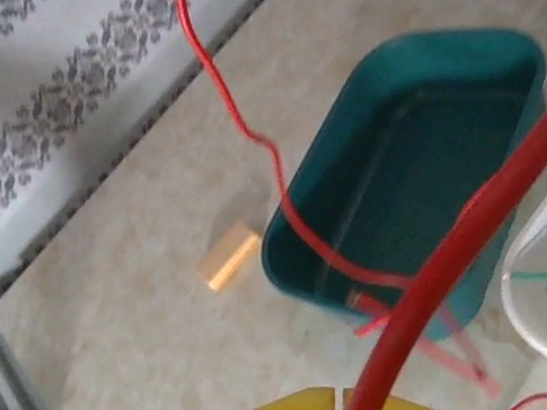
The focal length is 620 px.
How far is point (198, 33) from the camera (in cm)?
83.5
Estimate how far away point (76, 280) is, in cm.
64.8
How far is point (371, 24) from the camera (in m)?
0.66
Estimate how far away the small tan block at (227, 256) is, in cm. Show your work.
True size ≈ 6.0 cm
Opposite edges: (206, 280), (252, 229)
Apparent size = √((252 − 206)² + (280 − 229)²) = 69 px
Distance = focal length × true size ÷ apparent size = 620 × 6.0 ÷ 69 = 53.9 cm
